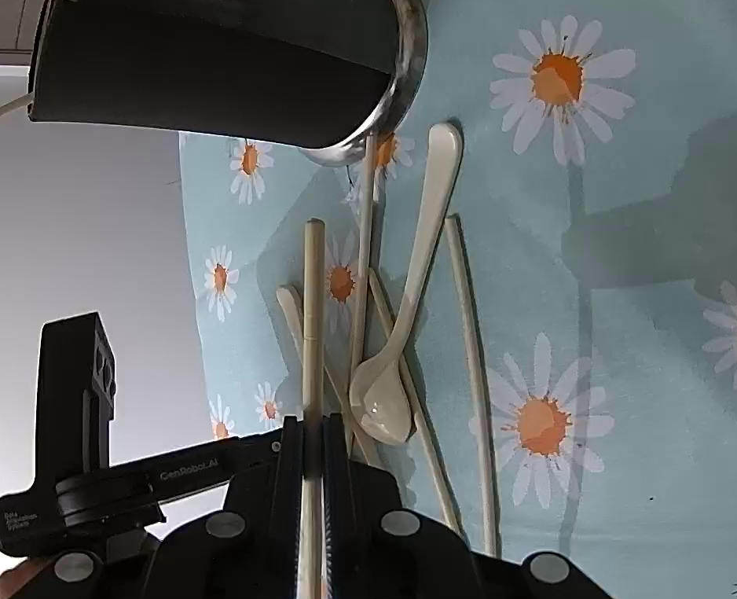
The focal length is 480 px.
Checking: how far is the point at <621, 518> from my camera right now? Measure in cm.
About 15.0 centimetres.
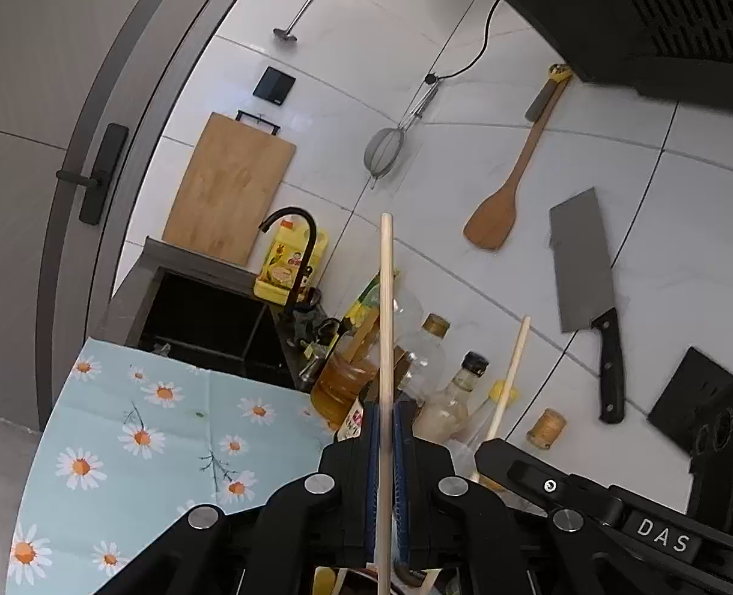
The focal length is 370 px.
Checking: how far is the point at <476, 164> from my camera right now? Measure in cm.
About 65.9 centimetres.
